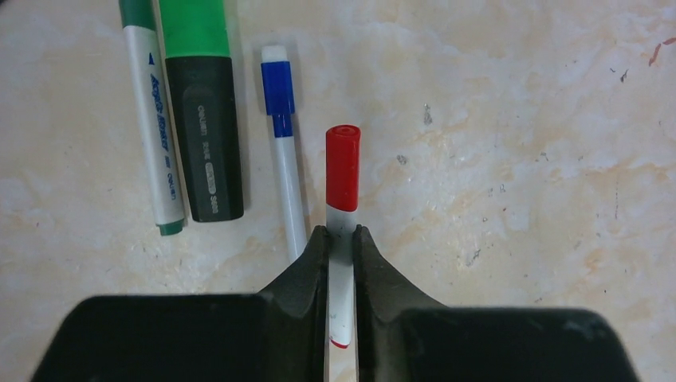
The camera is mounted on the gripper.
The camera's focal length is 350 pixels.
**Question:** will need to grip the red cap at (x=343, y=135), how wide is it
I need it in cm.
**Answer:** It's about 1.1 cm across.

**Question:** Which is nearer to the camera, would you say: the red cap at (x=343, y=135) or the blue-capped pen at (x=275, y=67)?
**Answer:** Looks like the red cap.

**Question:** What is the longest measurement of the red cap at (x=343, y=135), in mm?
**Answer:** It's about 31 mm long.

